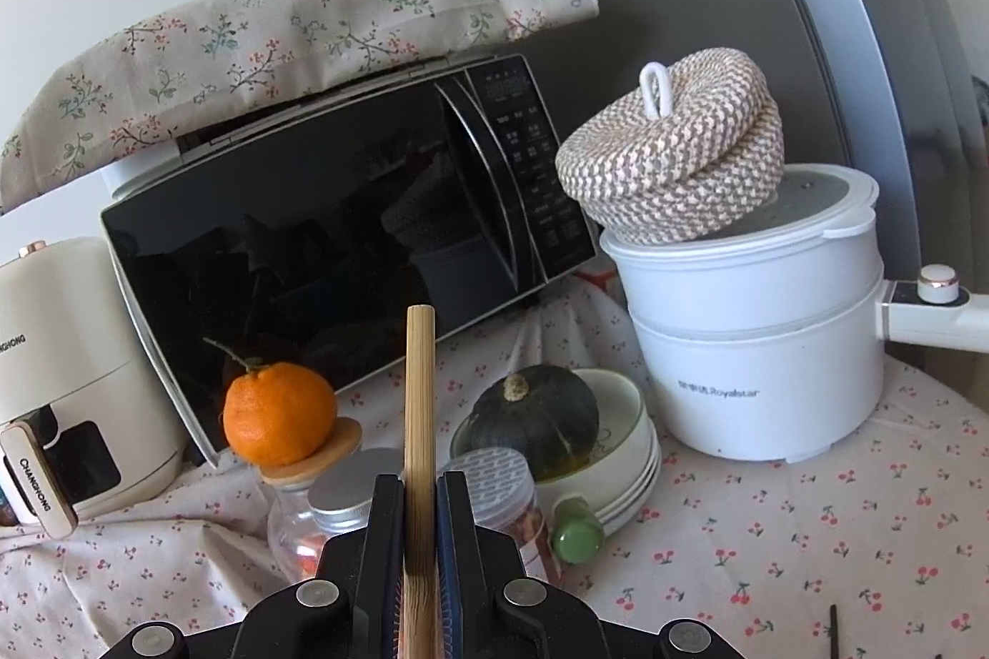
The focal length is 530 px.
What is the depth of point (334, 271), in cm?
47.6
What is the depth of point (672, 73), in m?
0.338
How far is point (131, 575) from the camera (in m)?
0.427
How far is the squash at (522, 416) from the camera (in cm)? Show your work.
Physical size ≈ 9.3 cm
Edges: (476, 402), (596, 438)
Size in the image = √((596 - 476)² + (438 - 402)²) = 125 px
Depth = focal length · physical size / size in the image = 530 · 9.3 / 125 = 39.4 cm
